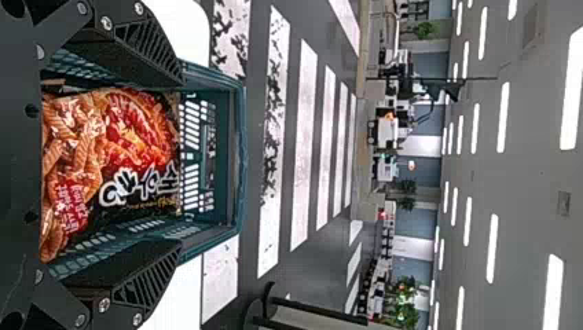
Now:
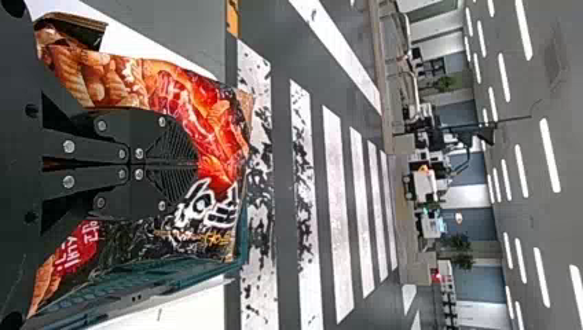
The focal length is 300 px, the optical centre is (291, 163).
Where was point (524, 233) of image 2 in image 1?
[463, 183]
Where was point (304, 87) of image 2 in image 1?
[285, 16]
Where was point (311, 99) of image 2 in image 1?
[291, 31]
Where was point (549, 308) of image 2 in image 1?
[466, 247]
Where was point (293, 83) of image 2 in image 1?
[274, 10]
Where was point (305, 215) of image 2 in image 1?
[272, 152]
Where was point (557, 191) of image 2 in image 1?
[500, 152]
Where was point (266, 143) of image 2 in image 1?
[240, 75]
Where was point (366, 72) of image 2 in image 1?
[350, 6]
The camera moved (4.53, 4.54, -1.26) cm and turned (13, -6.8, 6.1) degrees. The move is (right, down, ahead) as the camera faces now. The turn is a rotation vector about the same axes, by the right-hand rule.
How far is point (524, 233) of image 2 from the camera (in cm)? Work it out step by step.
In image 1: (463, 183)
Lens distortion: small
With the camera's turn undone = (463, 183) rotated by (-13, 6.8, -6.1) degrees = (527, 235)
Parallax in x = 527 − 524 = 3 px, too small to triangulate
Depth ≈ 756.4 cm
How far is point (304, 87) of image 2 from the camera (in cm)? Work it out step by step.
In image 1: (285, 16)
Lens distortion: small
With the camera's turn undone = (285, 16) rotated by (-13, 6.8, -6.1) degrees = (309, 92)
Parallax in x = 309 − 304 = 5 px, too small to triangulate
Depth ≈ 291.3 cm
